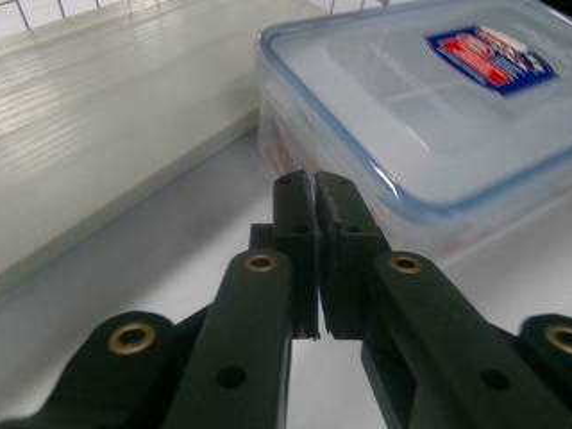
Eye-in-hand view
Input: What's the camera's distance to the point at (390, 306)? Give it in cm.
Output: 6.9cm.
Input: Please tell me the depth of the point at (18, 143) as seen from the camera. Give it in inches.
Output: Somewhere near 7.4in.
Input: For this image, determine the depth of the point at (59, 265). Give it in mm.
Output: About 166mm from the camera.
